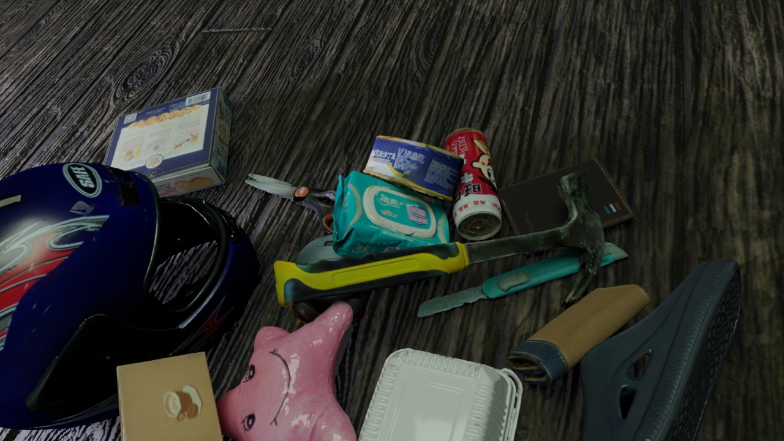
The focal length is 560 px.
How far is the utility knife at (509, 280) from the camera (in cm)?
58.2
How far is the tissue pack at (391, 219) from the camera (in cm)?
60.4
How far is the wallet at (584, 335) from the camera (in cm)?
50.2
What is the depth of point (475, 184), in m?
0.62
